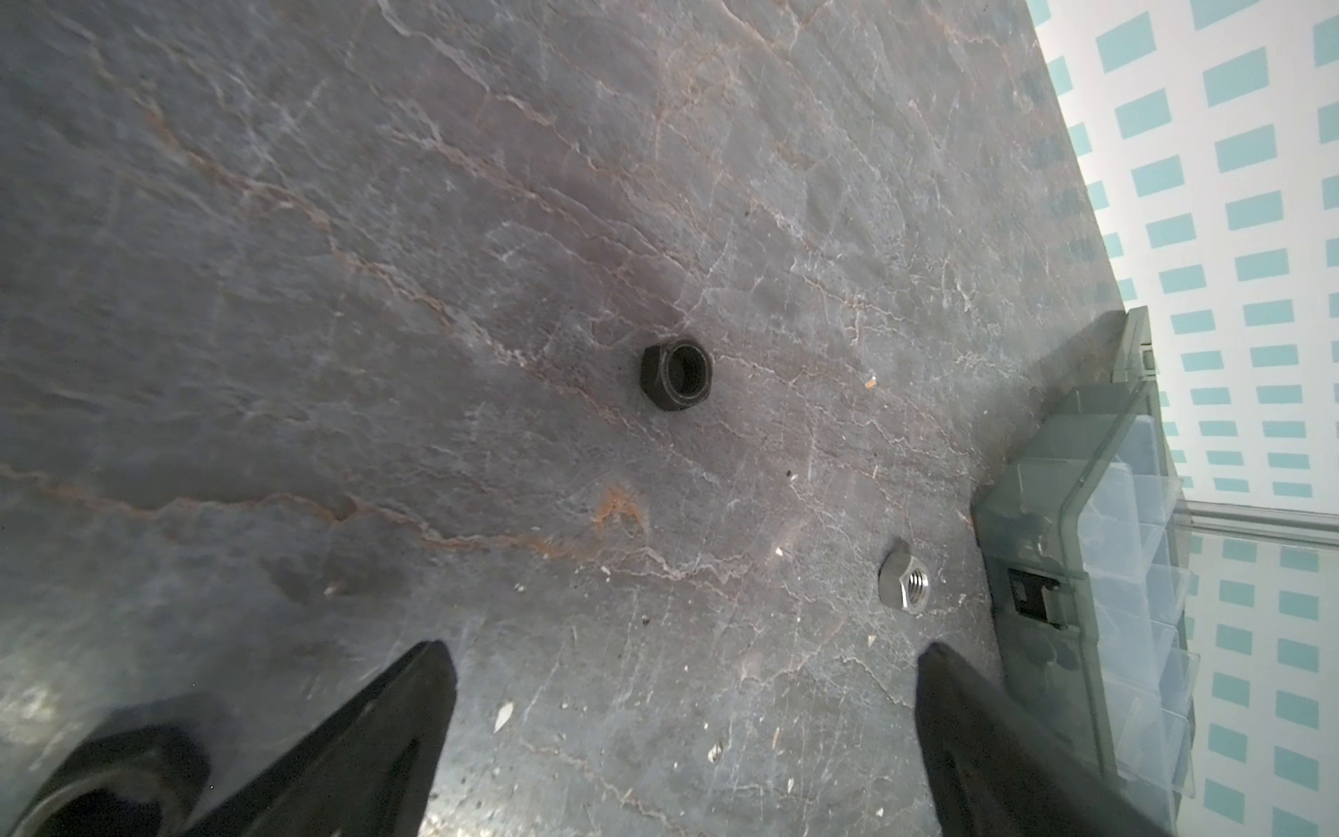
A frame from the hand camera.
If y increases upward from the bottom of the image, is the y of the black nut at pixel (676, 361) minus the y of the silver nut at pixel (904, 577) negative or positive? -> Positive.
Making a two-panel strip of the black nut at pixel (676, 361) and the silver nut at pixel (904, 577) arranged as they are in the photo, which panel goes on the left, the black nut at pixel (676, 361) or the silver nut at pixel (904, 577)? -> The black nut.
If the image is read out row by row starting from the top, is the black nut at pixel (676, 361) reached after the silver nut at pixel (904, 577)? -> No.
